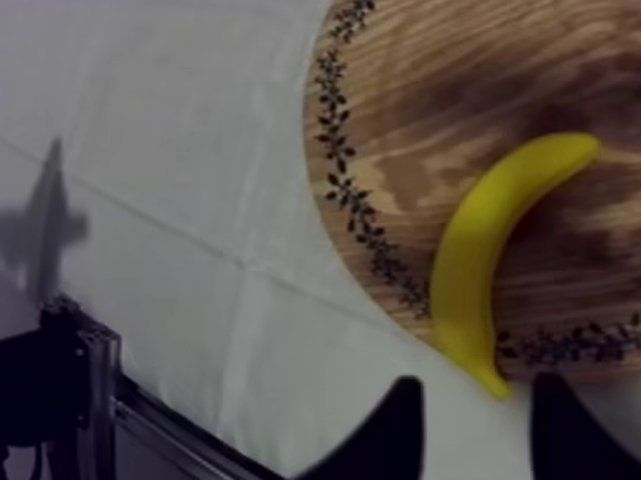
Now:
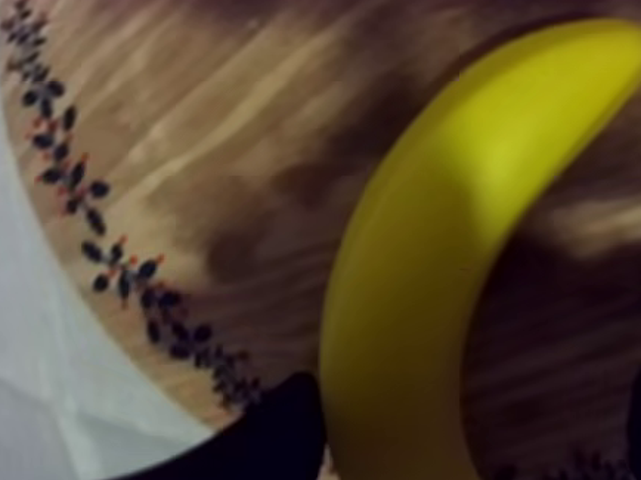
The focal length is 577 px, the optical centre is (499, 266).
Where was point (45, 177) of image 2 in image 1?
[319, 138]
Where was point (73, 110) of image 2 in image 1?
[348, 112]
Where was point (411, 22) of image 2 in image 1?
[513, 121]
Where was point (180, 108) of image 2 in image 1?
[405, 129]
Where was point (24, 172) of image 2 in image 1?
[306, 132]
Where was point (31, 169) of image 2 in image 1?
[312, 131]
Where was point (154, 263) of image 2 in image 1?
[366, 192]
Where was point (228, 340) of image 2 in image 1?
[391, 237]
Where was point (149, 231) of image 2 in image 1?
[370, 177]
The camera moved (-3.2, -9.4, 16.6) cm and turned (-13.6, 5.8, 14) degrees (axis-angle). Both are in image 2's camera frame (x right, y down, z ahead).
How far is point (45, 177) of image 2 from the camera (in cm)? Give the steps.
Match in image 1: (319, 138)
Lens distortion: too large to triangulate
Estimated depth: about 13.1 cm
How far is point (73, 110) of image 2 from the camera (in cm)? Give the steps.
Match in image 1: (348, 112)
Lens distortion: too large to triangulate
Estimated depth: about 12.4 cm
